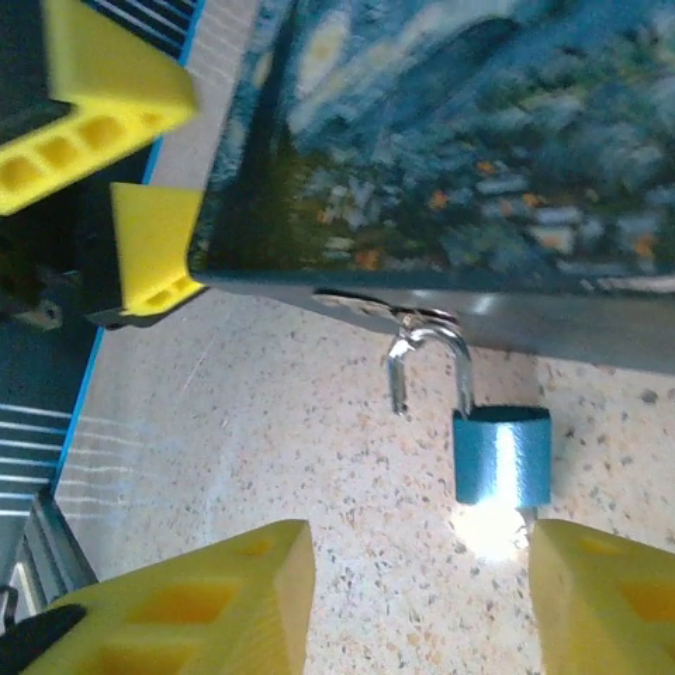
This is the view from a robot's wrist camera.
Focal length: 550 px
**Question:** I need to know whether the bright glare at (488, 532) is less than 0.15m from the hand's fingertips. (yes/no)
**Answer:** yes

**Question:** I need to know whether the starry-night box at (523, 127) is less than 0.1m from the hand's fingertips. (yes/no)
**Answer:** yes

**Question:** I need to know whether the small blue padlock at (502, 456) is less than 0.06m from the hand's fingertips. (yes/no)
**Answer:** yes

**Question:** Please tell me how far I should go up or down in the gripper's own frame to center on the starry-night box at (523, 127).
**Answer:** 0.065m up

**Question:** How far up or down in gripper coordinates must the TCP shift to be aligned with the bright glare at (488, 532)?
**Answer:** 0.045m down

